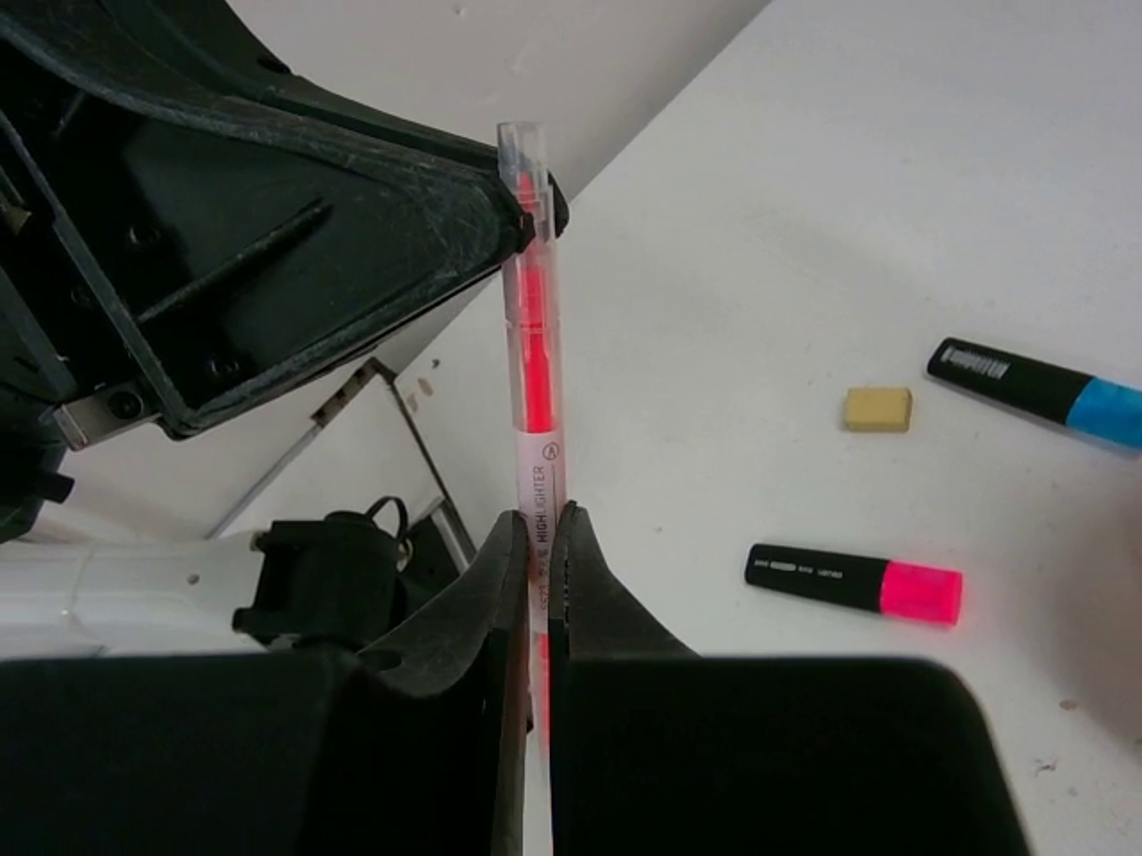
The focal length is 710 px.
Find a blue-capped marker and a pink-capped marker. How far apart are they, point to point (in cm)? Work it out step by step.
Blue-capped marker: at (1092, 405), depth ≈ 31.9 cm
Pink-capped marker: at (885, 587), depth ≈ 33.3 cm
Difference in the image plane ≈ 12.4 cm
Depth difference = 33.3 - 31.9 = 1.4 cm
Straight-line distance = √(difference in the image plane² + depth difference²) = √(12.4² + 1.4²) = 12.5 cm
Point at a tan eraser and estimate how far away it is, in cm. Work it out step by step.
Position in the image: (875, 409)
Edge pixels: (844, 410), (910, 410)
Size in the image = 910 - 844 = 66 px
Real size ≈ 3.3 cm
Depth = focal length × real size / size in the image = 710 × 3.3 / 66 = 35.5 cm
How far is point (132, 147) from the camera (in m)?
0.138
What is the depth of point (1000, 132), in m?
0.430
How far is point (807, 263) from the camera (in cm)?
46.7
